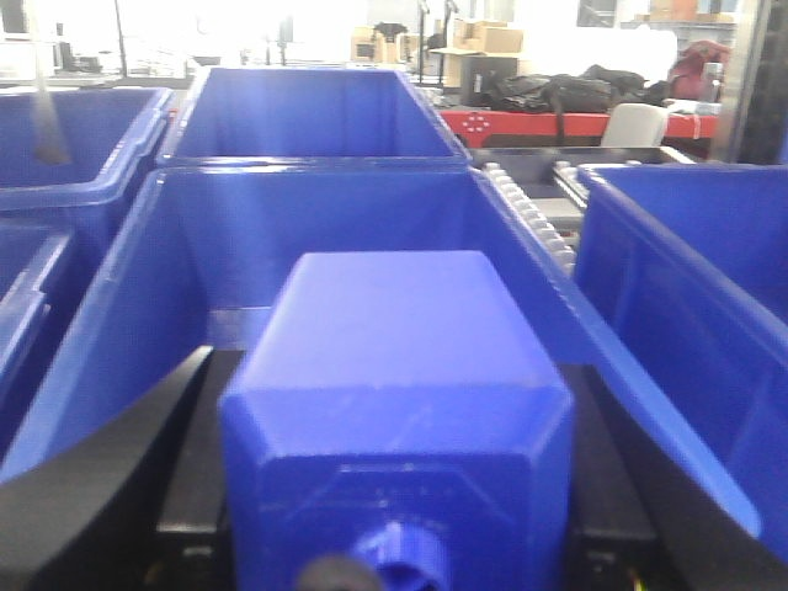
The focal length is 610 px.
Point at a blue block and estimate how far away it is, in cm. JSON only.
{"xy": [398, 399], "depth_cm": 7.6}
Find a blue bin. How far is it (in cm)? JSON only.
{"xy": [269, 116], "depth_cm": 106.0}
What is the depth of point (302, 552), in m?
0.07
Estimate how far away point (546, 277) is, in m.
0.48
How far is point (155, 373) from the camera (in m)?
0.49
